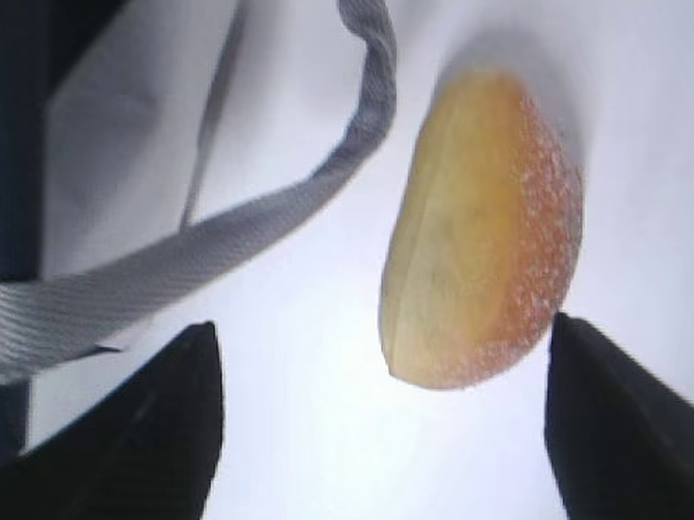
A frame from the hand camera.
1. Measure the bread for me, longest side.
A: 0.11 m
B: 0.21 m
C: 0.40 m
A
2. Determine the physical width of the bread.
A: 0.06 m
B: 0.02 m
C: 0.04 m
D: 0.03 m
A
